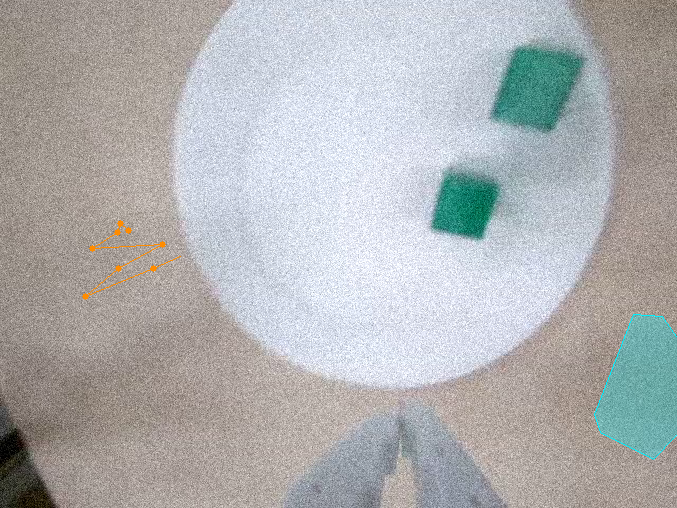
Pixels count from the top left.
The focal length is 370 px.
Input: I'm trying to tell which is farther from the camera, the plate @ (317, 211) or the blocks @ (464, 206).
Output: The plate.
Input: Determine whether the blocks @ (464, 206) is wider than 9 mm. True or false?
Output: True.
